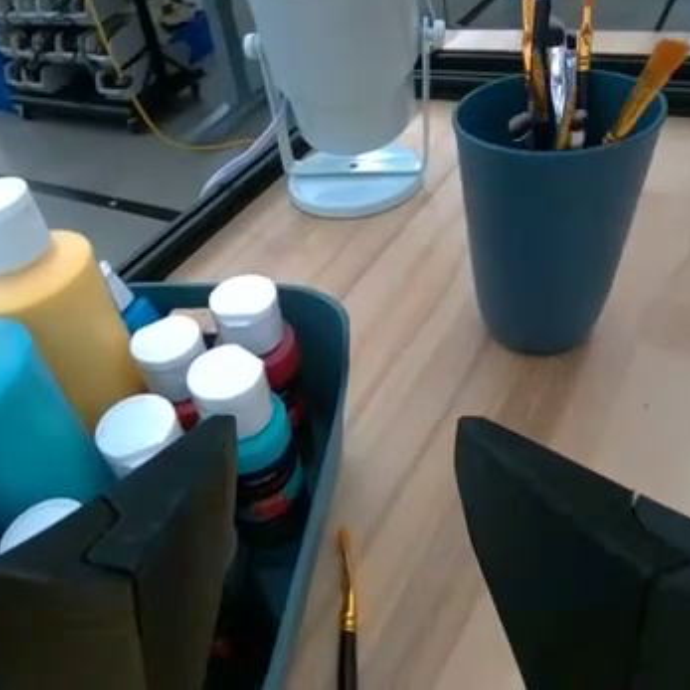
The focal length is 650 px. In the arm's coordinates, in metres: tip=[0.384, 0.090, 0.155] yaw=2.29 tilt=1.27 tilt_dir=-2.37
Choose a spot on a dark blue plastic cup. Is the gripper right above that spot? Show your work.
Dark blue plastic cup: at (555, 201)
Going straight down, the gripper lands: below the picture
Error right in the picture ≈ 0.092 m
Error up in the picture ≈ 0.168 m
Picture right, in the arm's axes = (cos(yaw), sin(yaw)) = (cos(2.29), sin(2.29)) = (-0.659, 0.752)
Picture up, in the arm's axes = (-sin(yaw), cos(yaw)) = (-0.752, -0.659)
Move = error right · picture right + error up · picture up = 0.092 · (-0.659, 0.752) + 0.168 · (-0.752, -0.659) = (-0.187, -0.042) m
Target = tip + move = (0.384, 0.090) + (-0.187, -0.042) = (0.197, 0.048) m
Distance to move = √((-0.187)² + (-0.042)²) = 0.192 m
Lined up (within 0.02 m)? 0.192 ≥ 0.02, so no
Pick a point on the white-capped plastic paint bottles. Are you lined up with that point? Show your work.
White-capped plastic paint bottles: at (28, 315)
Going straight down, the gripper lands: below the picture
Error right in the picture ≈ -0.101 m
Error up in the picture ≈ 0.095 m
Picture right, in the arm's axes = (cos(yaw), sin(yaw)) = (cos(2.29), sin(2.29)) = (-0.659, 0.752)
Picture up, in the arm's axes = (-sin(yaw), cos(yaw)) = (-0.752, -0.659)
Move = error right · picture right + error up · picture up = -0.101 · (-0.659, 0.752) + 0.095 · (-0.752, -0.659) = (-0.005, -0.139) m
Target = tip + move = (0.384, 0.090) + (-0.005, -0.139) = (0.379, -0.049) m
Distance to move = √((-0.005)² + (-0.139)²) = 0.139 m
Lined up (within 0.02 m)? 0.139 ≥ 0.02, so no
